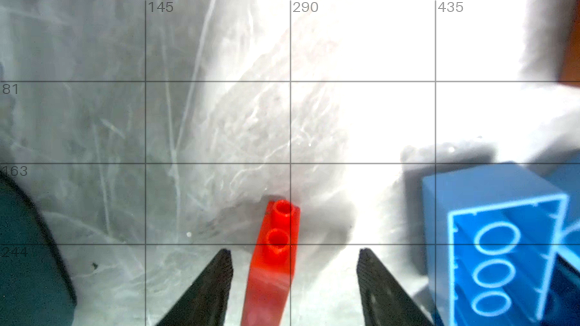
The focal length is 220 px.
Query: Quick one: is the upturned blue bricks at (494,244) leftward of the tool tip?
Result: nope
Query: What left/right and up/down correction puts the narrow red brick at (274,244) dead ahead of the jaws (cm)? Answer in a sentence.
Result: In its own frame, the gripper should go toward the narrow red brick at (274,244) by 0.9 centimeters left and 1.4 centimeters up.
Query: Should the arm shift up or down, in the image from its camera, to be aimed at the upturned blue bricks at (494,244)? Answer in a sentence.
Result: For the jaws to point directly at the upturned blue bricks at (494,244), the camera frame direction is up.
